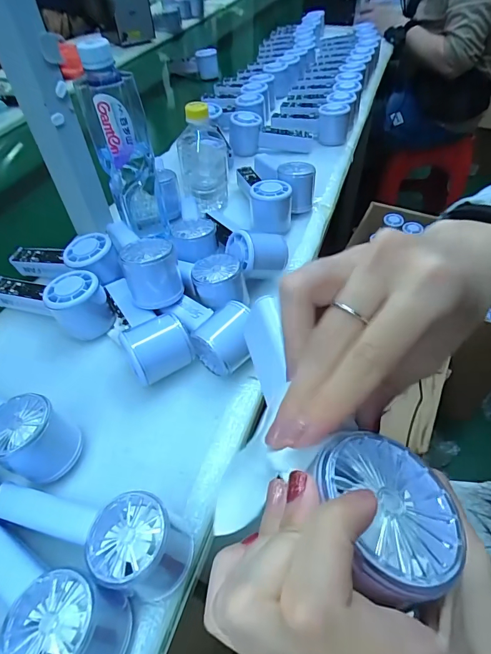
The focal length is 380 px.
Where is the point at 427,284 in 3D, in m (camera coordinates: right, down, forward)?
(0.068, -0.016, 0.141)

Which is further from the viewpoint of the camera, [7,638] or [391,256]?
[7,638]

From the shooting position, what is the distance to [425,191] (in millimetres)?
1622

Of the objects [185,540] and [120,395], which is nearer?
[185,540]

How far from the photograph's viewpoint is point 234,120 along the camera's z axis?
672 mm

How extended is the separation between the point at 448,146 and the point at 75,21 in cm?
135.8

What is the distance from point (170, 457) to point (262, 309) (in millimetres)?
193

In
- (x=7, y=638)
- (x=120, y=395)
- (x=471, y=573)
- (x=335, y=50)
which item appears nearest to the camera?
(x=471, y=573)

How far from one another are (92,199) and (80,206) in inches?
0.71

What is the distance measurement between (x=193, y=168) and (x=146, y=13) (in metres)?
1.008

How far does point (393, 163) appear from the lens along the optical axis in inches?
54.58

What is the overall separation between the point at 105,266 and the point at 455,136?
4.451 feet

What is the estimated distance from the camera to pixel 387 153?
1343 mm

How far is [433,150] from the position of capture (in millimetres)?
1346

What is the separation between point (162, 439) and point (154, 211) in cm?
32.7

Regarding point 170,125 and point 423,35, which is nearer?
point 423,35

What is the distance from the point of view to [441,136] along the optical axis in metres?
1.290

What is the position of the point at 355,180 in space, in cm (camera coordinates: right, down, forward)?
(41.8, -55.8, 143.7)

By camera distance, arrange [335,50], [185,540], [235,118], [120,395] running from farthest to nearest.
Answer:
1. [335,50]
2. [235,118]
3. [120,395]
4. [185,540]

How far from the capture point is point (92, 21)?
1304 mm

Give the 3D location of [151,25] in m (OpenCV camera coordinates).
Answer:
(-0.305, -0.981, 1.231)

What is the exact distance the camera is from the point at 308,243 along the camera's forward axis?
52.8 centimetres

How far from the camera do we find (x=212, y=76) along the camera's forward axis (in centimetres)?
105.0
